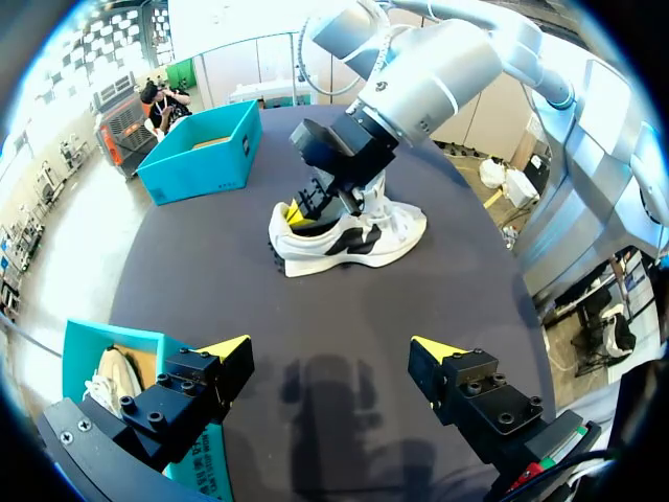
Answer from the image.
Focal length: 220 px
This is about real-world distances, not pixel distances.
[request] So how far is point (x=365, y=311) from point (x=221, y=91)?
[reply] 2.748 m
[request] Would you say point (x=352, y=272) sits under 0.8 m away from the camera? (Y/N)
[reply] Y
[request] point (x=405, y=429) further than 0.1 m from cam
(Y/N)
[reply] Y
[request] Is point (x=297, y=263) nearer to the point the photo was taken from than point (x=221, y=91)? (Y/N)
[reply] Y
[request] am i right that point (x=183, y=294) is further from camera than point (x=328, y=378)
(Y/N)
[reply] Y
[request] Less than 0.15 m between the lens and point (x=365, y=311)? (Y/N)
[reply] N
